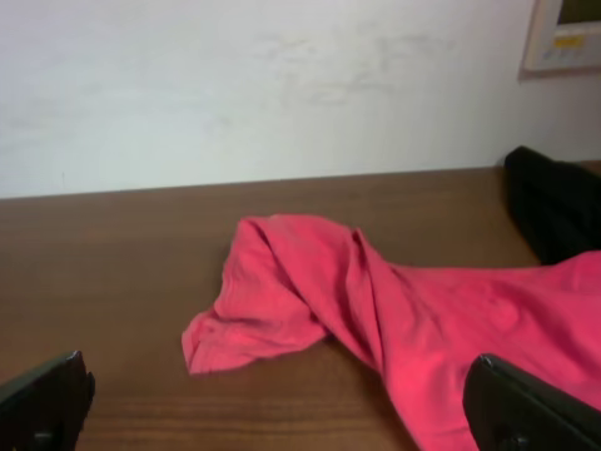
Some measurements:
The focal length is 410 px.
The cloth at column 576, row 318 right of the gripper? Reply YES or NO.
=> YES
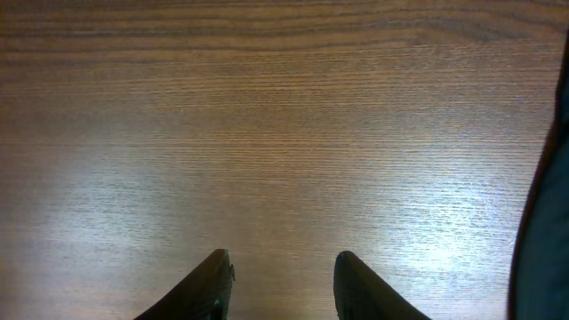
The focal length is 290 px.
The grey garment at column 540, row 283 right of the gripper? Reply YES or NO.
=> YES
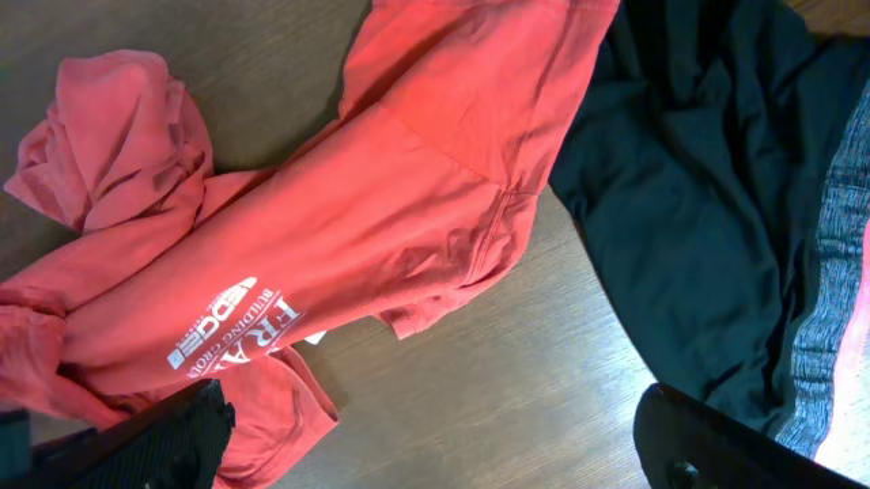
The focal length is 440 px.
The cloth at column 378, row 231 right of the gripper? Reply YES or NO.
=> NO
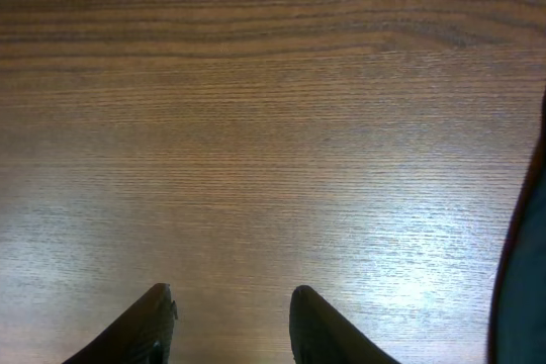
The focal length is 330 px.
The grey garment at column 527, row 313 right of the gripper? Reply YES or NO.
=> YES
